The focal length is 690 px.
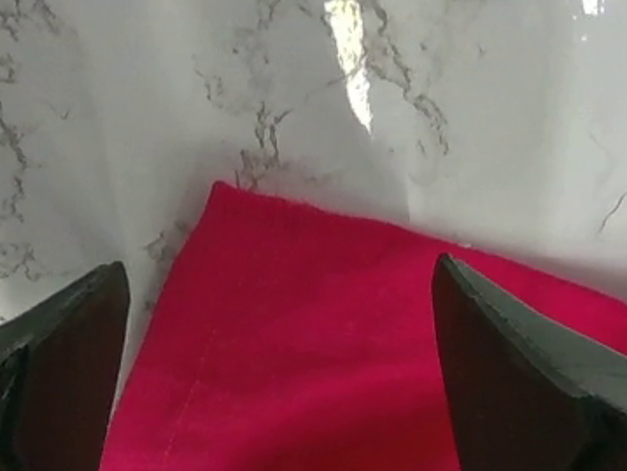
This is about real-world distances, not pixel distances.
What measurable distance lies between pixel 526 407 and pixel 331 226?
7.1cm

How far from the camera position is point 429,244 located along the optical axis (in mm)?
164

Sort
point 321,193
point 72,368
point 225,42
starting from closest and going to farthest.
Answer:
point 72,368 → point 225,42 → point 321,193

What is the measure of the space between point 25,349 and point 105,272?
0.131 feet

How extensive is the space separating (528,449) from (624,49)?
0.101 m

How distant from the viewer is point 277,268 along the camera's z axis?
15.5 centimetres

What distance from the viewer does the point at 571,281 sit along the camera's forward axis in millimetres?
181

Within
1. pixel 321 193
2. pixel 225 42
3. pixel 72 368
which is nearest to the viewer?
pixel 72 368

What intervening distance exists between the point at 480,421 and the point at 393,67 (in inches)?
2.83

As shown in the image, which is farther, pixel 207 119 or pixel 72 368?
pixel 207 119

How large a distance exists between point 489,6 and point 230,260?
0.077m

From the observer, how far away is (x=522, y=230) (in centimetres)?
17.0

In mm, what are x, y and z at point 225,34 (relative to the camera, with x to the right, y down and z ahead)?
(-17, -39, 132)

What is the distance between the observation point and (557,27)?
5.79 inches

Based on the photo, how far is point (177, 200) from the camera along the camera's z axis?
146 millimetres

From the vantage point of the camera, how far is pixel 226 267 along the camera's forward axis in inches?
6.02

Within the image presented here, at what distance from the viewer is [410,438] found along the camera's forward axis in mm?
174

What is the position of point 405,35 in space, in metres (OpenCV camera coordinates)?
(0.019, -0.041, 0.140)

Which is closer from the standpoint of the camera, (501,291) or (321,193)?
(501,291)

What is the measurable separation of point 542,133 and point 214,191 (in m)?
0.076

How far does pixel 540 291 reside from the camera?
0.574ft

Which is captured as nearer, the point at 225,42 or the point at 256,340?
the point at 225,42

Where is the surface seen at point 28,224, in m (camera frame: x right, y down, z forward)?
(-0.060, -0.002, 0.141)
